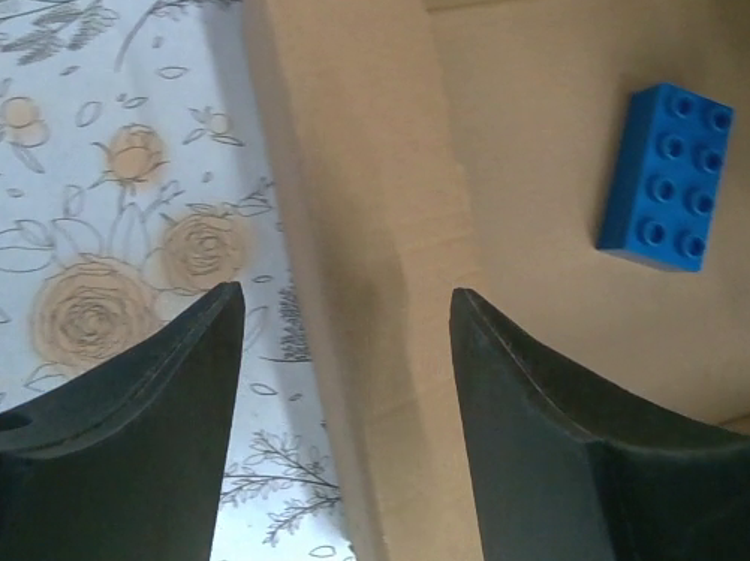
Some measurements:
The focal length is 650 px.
Which of the gripper's sides, left or right, faces the small blue brick located at <662, 199> from the wrist camera's view?
A) right
B) left
A) right
Of the two upright gridlines in a rule-of-thirds overlay, which one, right or left, is more distant from the small blue brick located at <662, 199>?
A) right
B) left
B) left
